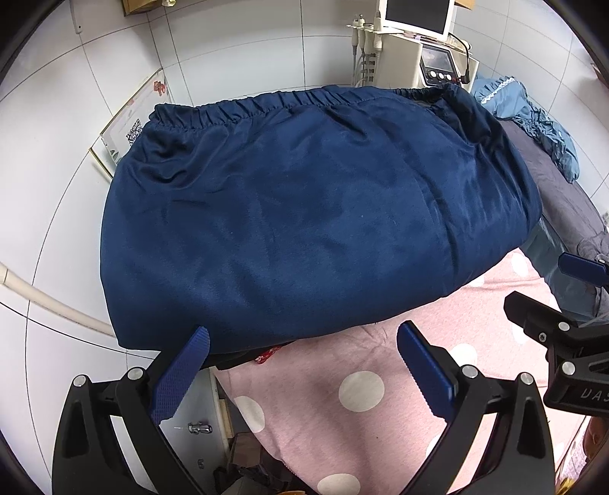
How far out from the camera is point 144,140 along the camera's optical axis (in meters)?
0.19

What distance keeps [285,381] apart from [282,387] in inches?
0.42

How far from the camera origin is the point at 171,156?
197mm

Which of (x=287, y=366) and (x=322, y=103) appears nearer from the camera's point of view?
(x=322, y=103)

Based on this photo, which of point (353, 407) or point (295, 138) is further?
point (353, 407)

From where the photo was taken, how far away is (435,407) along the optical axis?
0.211ft

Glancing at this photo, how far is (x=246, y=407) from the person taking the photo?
0.32 meters

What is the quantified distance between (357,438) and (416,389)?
12.7 centimetres

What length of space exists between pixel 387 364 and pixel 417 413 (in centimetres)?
11.0

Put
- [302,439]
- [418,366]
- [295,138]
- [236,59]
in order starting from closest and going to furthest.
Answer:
[418,366], [295,138], [302,439], [236,59]

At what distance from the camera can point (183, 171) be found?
0.18 meters

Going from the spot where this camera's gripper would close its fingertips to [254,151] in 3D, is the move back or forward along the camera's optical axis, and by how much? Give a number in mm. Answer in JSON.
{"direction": "forward", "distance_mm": 62}

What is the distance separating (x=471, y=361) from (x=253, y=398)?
40.2 centimetres

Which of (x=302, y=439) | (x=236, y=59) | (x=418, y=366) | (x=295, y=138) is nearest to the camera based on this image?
(x=418, y=366)

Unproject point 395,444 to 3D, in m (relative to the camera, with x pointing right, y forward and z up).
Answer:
(0.156, 0.266, -0.316)

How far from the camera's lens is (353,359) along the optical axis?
1.143ft

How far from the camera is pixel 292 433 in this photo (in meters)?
0.29

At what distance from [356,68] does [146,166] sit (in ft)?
3.52

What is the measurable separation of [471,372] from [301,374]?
0.32 m

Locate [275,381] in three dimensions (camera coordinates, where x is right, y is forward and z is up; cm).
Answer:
(-4.0, 33.4, -20.5)

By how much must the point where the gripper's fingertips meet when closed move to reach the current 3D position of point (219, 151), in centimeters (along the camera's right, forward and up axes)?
(-7.7, 6.7, 13.0)

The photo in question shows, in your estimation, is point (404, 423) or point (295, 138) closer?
point (295, 138)

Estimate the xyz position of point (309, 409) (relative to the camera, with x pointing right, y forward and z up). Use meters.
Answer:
(0.014, 0.309, -0.245)

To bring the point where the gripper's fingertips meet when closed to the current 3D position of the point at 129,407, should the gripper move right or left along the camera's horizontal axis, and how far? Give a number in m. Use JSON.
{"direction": "left", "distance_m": 0.051}

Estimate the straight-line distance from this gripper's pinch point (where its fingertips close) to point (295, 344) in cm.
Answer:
26.0

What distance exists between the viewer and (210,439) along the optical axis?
25.40 inches

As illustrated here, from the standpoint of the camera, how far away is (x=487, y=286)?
390 millimetres
